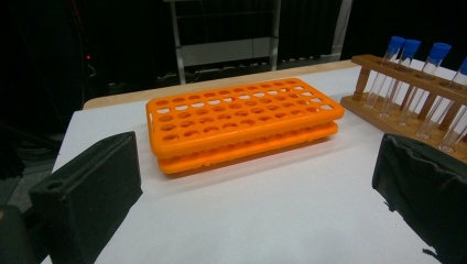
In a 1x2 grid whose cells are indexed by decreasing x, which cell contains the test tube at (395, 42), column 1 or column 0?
Column 0
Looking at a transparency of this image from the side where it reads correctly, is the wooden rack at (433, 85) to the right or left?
Right
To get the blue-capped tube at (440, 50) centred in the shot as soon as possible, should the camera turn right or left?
Right
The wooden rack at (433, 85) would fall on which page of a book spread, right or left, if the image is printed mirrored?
Left
